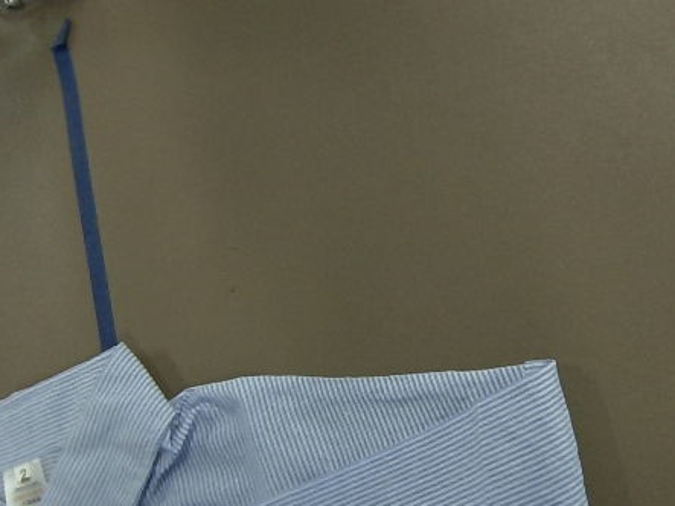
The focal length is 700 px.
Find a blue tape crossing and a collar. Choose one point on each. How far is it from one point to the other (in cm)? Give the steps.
Blue tape crossing: at (61, 49), depth: about 38.5 cm
Collar: at (101, 412), depth: about 35.4 cm
Offset across the image: about 19.8 cm
Depth offset = 38.5 - 35.4 = 3.1 cm
Total distance = sqrt(offset across the image^2 + depth offset^2) = sqrt(19.8^2 + 3.1^2) = 20.0 cm
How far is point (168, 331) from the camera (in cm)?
35.7
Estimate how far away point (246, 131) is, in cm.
35.4
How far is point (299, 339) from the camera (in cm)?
34.0
